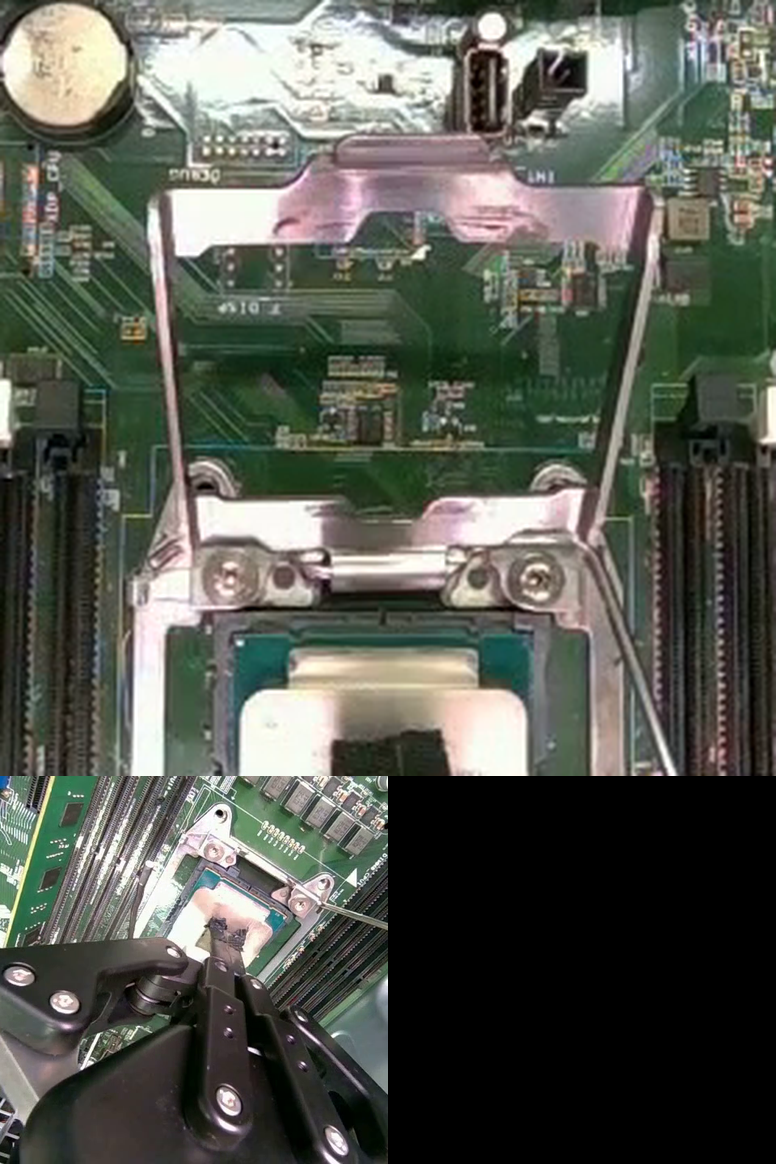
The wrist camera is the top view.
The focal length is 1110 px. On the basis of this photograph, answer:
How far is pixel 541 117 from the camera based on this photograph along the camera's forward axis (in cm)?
18.0

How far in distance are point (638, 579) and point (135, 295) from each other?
0.091 meters

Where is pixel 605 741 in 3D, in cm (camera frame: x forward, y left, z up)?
(17.4, -3.3, -5.4)

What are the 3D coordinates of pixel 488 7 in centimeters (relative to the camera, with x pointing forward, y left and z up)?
(18.0, -1.6, 6.3)

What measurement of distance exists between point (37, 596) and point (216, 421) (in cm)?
3.8

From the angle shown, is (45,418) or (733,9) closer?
(45,418)

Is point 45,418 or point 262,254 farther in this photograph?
point 262,254

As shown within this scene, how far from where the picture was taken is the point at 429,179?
0.125m

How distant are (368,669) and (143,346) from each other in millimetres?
60

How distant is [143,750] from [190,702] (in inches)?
0.39

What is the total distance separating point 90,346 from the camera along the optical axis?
171 mm

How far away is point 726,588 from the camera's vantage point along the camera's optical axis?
17.6 centimetres

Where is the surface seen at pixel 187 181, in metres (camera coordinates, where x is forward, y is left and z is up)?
(0.174, 0.032, 0.033)

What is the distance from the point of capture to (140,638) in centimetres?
16.8

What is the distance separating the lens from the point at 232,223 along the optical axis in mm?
127

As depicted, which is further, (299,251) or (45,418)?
(299,251)

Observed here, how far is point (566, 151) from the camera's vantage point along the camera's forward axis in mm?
180

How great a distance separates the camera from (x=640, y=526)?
6.97 inches

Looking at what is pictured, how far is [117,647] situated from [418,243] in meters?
0.078

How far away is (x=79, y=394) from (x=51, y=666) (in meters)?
0.044

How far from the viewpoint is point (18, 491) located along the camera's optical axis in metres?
0.165
